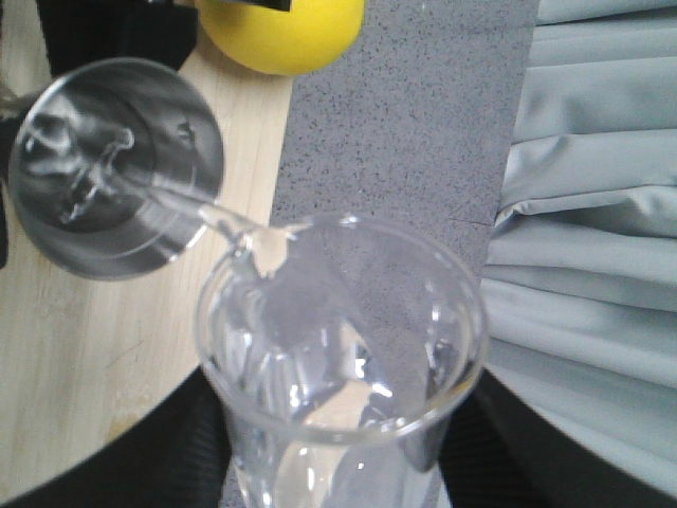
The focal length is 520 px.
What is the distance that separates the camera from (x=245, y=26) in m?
0.20

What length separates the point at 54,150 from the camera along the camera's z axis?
0.11 m

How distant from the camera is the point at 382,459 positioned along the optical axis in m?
0.07

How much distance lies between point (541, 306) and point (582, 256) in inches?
2.90

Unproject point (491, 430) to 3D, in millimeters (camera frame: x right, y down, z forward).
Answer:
(23, 29, 81)

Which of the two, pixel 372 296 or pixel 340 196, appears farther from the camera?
pixel 340 196

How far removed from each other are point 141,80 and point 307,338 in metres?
0.06

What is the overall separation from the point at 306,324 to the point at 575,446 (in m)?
0.05

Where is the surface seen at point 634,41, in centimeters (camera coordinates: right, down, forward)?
(26.4, -18.2, 47.3)

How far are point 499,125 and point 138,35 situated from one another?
44.6cm

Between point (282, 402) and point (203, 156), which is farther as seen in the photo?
point (203, 156)

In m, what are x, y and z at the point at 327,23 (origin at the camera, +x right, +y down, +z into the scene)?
(-0.006, -0.090, 0.214)

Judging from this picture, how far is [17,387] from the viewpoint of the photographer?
0.21 m

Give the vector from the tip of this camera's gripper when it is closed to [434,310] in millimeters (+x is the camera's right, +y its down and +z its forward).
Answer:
(21, -16, 7)

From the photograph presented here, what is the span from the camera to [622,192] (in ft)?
1.47

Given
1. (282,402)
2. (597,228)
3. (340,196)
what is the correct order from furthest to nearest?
(597,228)
(340,196)
(282,402)

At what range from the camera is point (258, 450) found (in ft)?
0.24

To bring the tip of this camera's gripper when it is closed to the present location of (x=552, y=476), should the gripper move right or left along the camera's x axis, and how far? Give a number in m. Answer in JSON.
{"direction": "right", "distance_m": 0.026}

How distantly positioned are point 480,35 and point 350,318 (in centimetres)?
42.3

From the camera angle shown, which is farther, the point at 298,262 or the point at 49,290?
the point at 49,290

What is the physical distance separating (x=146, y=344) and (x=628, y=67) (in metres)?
0.46

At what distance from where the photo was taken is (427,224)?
1.490 ft

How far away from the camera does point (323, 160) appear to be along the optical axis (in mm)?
341

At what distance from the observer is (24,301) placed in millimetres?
207

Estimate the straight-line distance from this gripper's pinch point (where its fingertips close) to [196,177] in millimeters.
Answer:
60

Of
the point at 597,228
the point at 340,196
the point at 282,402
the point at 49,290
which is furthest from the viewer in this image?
the point at 597,228

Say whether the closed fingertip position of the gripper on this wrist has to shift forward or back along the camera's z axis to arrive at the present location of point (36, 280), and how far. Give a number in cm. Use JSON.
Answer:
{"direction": "forward", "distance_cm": 9.1}
